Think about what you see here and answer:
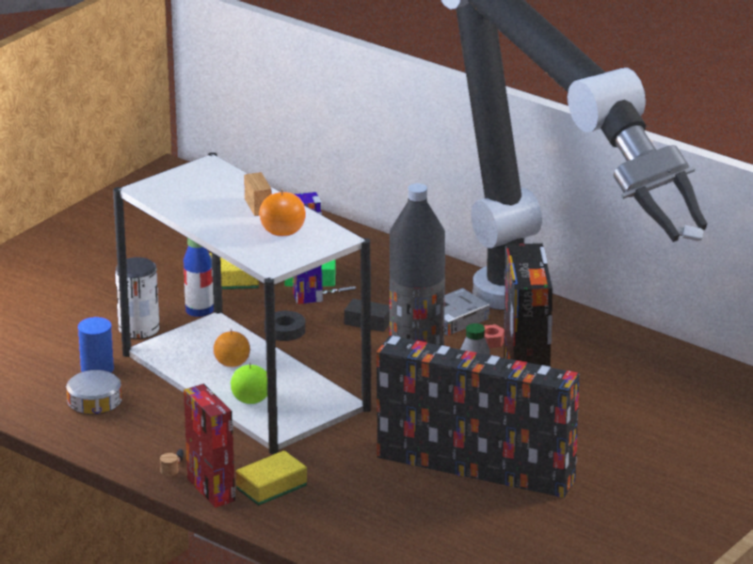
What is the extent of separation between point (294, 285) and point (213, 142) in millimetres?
558

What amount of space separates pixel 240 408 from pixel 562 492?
1.789ft

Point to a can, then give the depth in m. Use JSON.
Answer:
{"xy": [141, 297], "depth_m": 4.656}

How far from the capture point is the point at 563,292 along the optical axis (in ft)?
16.02

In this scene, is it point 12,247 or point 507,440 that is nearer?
point 507,440

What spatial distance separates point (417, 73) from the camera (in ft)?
16.04

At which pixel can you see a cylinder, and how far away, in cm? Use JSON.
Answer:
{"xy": [168, 464], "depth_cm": 433.2}

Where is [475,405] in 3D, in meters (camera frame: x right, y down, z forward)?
(0.148, 0.184, 4.268)

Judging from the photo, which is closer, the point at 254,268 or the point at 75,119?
the point at 254,268

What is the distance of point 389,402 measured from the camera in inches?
170.30

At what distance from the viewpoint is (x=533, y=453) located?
4.27m

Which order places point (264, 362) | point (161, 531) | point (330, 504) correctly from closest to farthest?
point (330, 504), point (264, 362), point (161, 531)

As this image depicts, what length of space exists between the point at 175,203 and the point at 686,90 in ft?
10.87

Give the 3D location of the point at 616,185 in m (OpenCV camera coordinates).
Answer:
(0.395, -0.159, 4.712)

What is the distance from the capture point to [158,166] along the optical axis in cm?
523.6

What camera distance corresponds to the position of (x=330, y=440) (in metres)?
4.43

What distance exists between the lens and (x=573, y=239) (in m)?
4.82

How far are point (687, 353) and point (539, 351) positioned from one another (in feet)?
1.03

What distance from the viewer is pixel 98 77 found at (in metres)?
5.06
